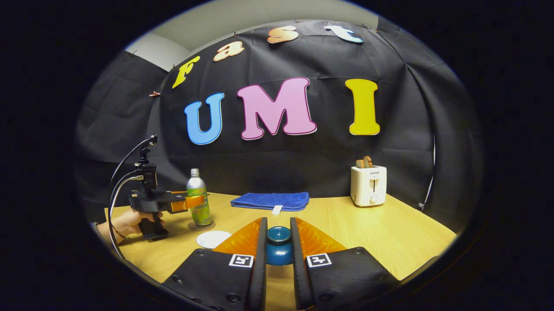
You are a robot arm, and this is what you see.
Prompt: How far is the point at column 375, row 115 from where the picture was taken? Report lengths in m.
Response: About 0.47 m.

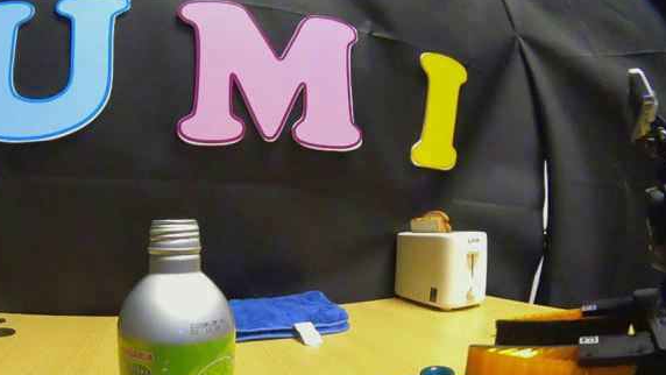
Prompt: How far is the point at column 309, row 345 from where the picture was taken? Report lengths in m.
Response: About 0.53 m.

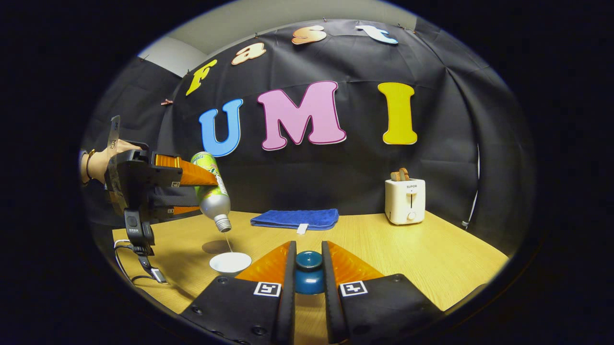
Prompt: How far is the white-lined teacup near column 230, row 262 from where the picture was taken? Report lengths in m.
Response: About 0.21 m.

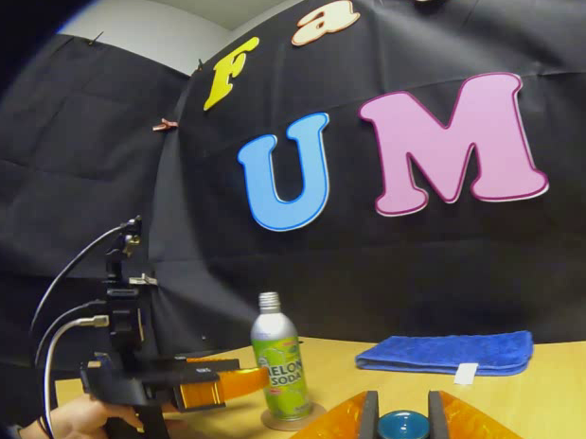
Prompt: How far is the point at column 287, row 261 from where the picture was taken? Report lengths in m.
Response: About 0.89 m.

